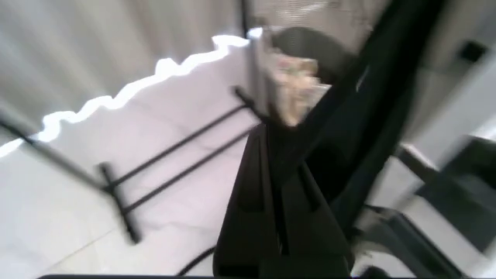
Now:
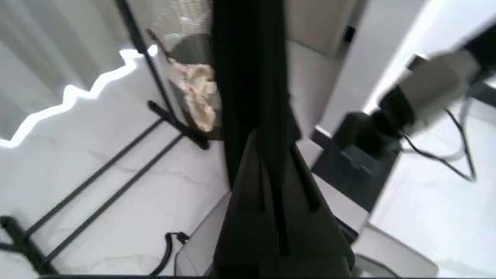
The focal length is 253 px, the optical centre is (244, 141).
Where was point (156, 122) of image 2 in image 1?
[237, 107]
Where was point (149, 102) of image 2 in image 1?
[236, 87]
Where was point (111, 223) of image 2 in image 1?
[183, 192]
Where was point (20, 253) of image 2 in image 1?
[111, 197]
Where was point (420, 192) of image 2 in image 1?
out of view
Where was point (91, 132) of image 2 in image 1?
[179, 105]
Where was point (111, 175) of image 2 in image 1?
[190, 149]
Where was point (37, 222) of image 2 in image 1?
[124, 175]
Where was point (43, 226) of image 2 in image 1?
[129, 180]
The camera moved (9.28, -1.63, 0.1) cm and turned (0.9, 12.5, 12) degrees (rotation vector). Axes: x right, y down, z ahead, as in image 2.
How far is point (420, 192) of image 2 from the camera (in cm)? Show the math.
Match in image 1: out of view, so can't triangulate
Estimated depth ≈ 105.7 cm
